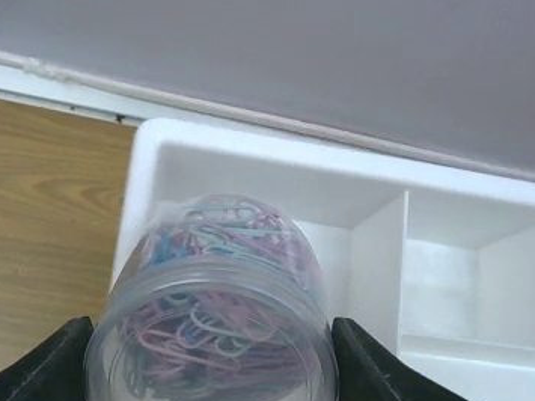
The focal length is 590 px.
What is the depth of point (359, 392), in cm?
11.4
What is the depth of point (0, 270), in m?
0.44
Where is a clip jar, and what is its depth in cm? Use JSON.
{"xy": [211, 327], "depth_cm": 13.6}
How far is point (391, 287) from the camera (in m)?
0.22
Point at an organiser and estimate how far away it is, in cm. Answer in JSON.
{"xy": [379, 267], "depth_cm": 23.1}
